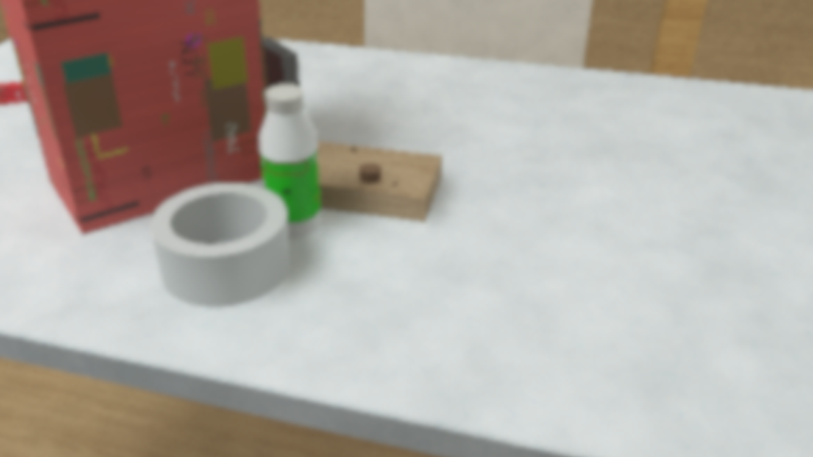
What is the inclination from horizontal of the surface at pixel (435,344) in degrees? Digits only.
0
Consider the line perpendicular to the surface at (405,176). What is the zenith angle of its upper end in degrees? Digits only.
0
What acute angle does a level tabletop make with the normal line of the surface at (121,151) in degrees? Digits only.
0
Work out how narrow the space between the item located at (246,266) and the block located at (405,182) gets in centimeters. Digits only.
5.1
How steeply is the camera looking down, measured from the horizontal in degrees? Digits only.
33
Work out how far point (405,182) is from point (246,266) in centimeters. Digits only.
18.5
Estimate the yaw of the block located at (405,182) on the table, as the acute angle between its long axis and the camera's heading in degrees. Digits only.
78
